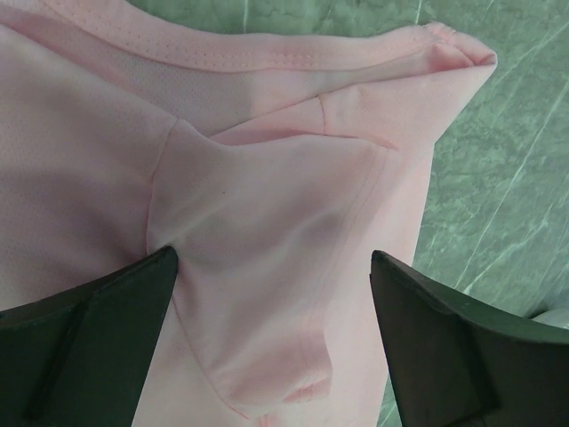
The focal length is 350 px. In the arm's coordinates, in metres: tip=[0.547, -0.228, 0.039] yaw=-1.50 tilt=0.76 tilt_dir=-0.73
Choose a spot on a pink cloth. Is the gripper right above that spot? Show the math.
Pink cloth: pixel (267, 205)
Where the gripper would land: (251, 243)
Error right in the picture ~ 0.008 m
Error up in the picture ~ 0.017 m
Picture right, in the arm's axes = (cos(yaw), sin(yaw)) = (cos(-1.50), sin(-1.50)) = (0.071, -0.997)
Picture up, in the arm's axes = (-sin(yaw), cos(yaw)) = (0.997, 0.071)
Move = error right * picture right + error up * picture up = 0.008 * (0.071, -0.997) + 0.017 * (0.997, 0.071) = (0.018, -0.007) m
Target = tip + move = (0.547, -0.228) + (0.018, -0.007) = (0.565, -0.235) m
Distance to move = sqrt(0.018**2 + (-0.007)**2) = 0.019 m
Lined up (within 0.02 m)? 0.019 < 0.02, so yes
